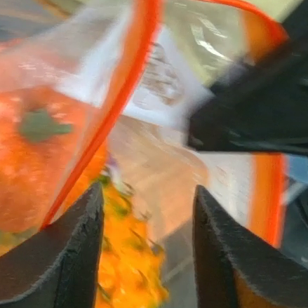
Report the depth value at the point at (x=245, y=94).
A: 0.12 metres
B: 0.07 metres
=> A
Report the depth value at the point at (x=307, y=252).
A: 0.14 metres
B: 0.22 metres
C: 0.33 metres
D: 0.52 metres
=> D
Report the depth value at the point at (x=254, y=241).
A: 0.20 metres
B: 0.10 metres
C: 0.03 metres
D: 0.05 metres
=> B
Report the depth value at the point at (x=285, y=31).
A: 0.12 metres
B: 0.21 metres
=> A
